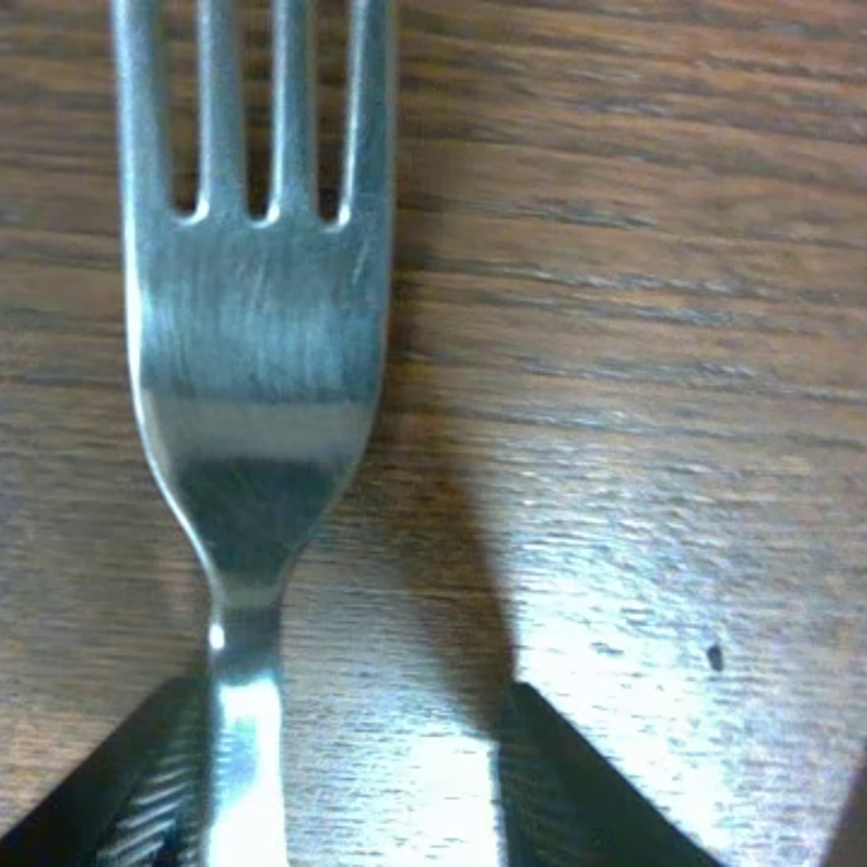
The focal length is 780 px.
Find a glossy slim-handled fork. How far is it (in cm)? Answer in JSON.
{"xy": [258, 290], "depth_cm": 7.8}
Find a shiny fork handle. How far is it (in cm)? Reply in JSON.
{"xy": [242, 829], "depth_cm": 10.0}
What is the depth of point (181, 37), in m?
0.074
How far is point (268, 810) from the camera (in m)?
0.101
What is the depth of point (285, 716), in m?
0.098
